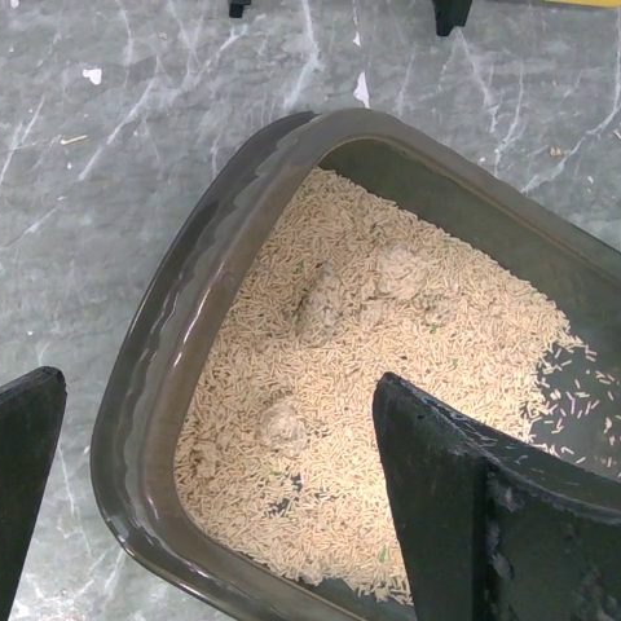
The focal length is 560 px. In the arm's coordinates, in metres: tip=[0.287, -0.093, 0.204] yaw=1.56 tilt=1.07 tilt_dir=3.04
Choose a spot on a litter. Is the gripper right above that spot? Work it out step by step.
Litter: pixel (338, 291)
Going straight down, the gripper lands at: (190, 390)
Offset right in the picture ≈ 0.092 m
Offset up in the picture ≈ 0.062 m
Picture right, in the arm's axes = (cos(yaw), sin(yaw)) = (cos(1.56), sin(1.56)) = (0.011, 1.000)
Picture up, in the arm's axes = (-sin(yaw), cos(yaw)) = (-1.000, 0.011)
Move = offset right × picture right + offset up × picture up = 0.092 × (0.011, 1.000) + 0.062 × (-1.000, 0.011) = (-0.061, 0.093) m
Target = tip + move = (0.287, -0.093) + (-0.061, 0.093) = (0.226, 0.000) m
Distance to move = √((-0.061)² + 0.093²) = 0.111 m
Lined up (within 0.02 m)? 0.111 ≥ 0.02, so no
